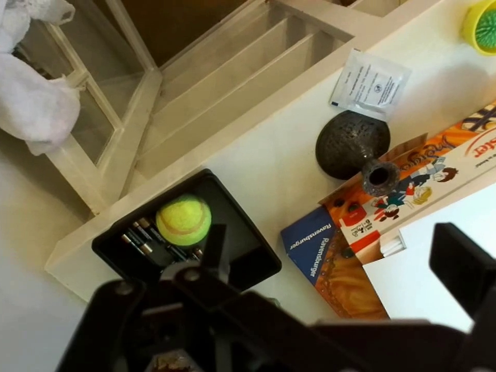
Does the width of the yellow-green tennis ball near (184, 219) exceed 10 centimeters? (yes/no)
=> No
From where the camera stands, is the white packet near (371, 85) or the shallow black box near (243, 262) closer?
=> The white packet
What's the camera's distance to the dark candlestick near (354, 145)?
=> 44.8 centimeters
